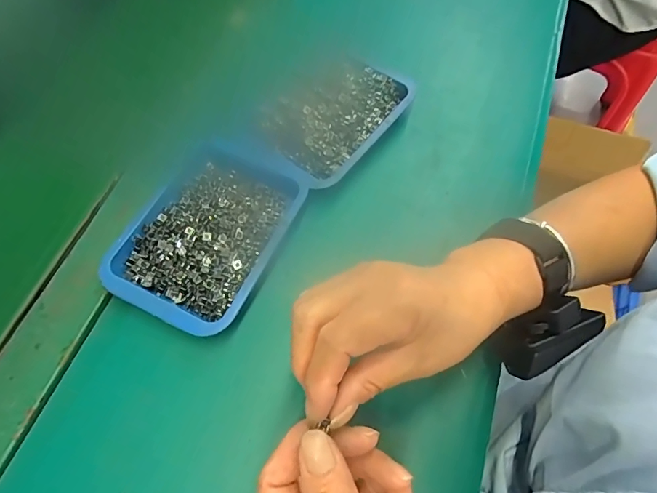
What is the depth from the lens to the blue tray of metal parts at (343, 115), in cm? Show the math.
Edge pixels: (411, 84), (310, 187)
Real span across the view: about 13.4 cm
Span in pixels = sqrt((411 - 310)^2 + (187 - 84)^2) = 144 px
Focal length: about 420 px
Distance from the camera = focal length * real span / span in pixels = 420 * 13.4 / 144 = 39.1 cm
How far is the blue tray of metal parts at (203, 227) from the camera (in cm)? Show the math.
Edge pixels: (268, 155), (169, 324)
Real span across the view: about 16.8 cm
Span in pixels = sqrt((268 - 169)^2 + (324 - 155)^2) = 196 px
Distance from the camera = focal length * real span / span in pixels = 420 * 16.8 / 196 = 36.0 cm
